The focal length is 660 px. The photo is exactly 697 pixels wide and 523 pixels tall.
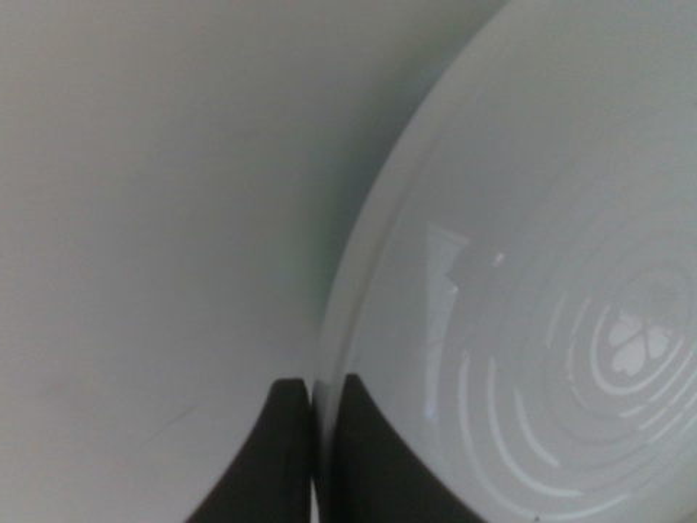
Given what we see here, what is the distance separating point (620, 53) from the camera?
0.393 ft

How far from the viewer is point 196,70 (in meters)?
0.199

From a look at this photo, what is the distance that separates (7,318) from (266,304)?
79 millimetres

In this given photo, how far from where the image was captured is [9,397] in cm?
19.9

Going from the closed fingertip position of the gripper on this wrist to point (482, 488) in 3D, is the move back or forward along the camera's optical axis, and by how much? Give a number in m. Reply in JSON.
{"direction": "forward", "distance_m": 0.024}

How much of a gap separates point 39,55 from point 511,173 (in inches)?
5.56

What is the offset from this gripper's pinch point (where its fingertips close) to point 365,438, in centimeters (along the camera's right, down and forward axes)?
(0.6, -0.4, -2.6)

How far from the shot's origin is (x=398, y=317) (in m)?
0.121

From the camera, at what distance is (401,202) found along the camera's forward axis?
119mm

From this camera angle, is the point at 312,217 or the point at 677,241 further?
the point at 312,217

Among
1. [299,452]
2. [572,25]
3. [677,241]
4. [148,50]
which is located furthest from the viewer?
[148,50]

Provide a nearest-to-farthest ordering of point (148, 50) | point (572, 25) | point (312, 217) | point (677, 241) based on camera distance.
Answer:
point (572, 25)
point (677, 241)
point (148, 50)
point (312, 217)

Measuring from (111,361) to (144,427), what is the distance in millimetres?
26

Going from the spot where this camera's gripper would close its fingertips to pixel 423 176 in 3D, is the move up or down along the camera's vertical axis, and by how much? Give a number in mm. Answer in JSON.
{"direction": "up", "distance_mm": 44}

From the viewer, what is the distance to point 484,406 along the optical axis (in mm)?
133

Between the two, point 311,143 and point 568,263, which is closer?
point 568,263

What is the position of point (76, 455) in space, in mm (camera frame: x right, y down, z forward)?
(-88, 63, 209)

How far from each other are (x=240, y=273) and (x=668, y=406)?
12.6cm

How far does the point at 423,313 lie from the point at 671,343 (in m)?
0.064

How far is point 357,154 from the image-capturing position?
21.7cm

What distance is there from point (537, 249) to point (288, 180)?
0.104 meters

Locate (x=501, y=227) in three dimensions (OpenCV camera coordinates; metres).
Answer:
(0.028, -0.006, 0.121)

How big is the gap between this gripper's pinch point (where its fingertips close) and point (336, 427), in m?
0.021

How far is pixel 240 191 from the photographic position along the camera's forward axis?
208mm

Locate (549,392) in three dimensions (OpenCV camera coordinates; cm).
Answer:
(4.1, 2.7, 13.9)

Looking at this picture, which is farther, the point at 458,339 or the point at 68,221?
the point at 68,221

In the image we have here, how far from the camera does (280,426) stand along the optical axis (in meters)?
0.096
